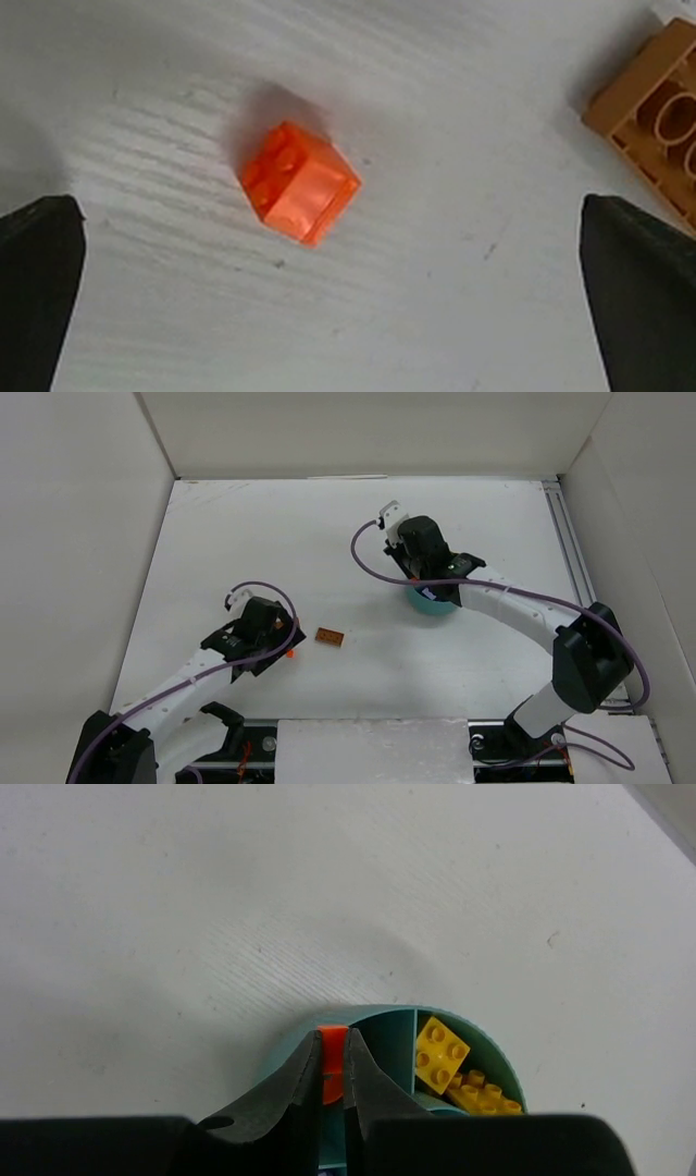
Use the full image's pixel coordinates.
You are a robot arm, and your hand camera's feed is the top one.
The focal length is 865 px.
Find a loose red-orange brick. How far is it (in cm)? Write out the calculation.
Pixel: (300, 181)
Opposite edges: (254, 151), (340, 215)
Size in pixels = √((340 − 254)² + (215 − 151)²) = 107 px
True size ≈ 2.1 cm
Depth = focal length × true size / size in pixels = 865 × 2.1 / 107 = 17.0 cm
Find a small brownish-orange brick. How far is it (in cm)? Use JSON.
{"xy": [695, 133], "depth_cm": 19.9}
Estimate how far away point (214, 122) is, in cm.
16.1
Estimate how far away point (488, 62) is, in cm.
18.0
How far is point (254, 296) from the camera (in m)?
0.182
